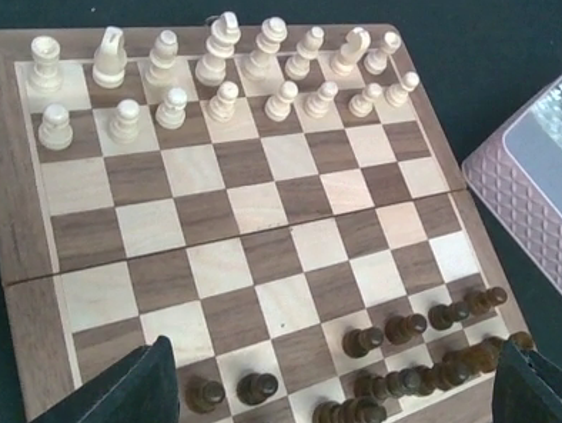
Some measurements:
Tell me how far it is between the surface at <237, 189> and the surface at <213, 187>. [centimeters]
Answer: approx 1.4 centimeters
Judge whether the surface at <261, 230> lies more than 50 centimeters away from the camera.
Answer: nope
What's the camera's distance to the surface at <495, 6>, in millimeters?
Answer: The depth is 522 millimeters.
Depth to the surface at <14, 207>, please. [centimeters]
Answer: That's 28.2 centimeters.
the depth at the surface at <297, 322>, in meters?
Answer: It's roughly 0.309 meters from the lens.
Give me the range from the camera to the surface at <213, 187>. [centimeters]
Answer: That's 32.1 centimeters.
